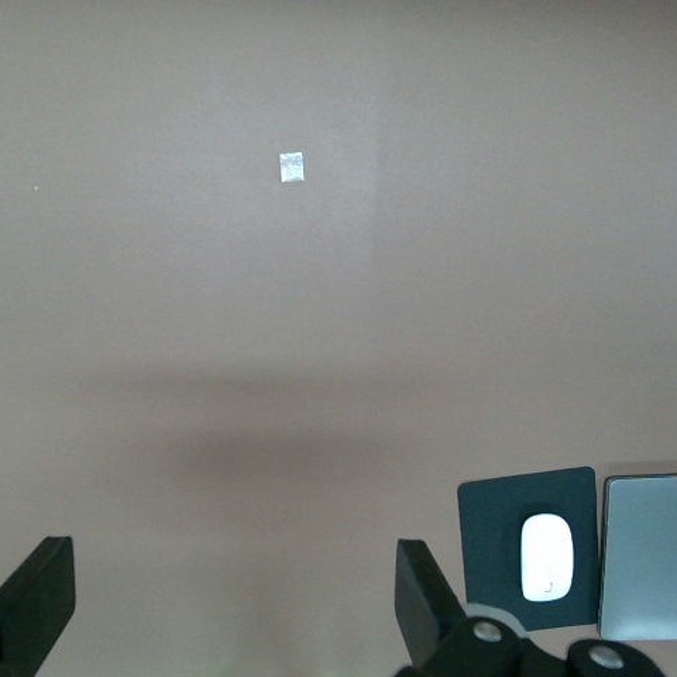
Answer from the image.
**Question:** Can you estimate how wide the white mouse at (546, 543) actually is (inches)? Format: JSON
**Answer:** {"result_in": 2.4}

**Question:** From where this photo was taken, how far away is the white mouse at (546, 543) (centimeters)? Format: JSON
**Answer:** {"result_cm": 63.7}

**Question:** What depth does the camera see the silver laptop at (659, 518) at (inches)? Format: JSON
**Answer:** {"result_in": 25.0}

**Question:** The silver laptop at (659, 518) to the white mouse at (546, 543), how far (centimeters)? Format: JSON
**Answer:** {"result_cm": 13.6}

